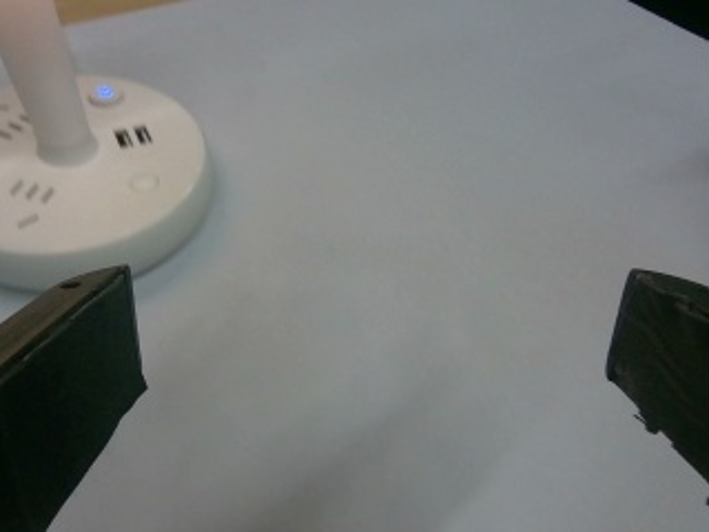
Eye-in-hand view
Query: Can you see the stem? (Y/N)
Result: Y
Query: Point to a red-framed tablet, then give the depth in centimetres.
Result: I can't spot any red-framed tablet.
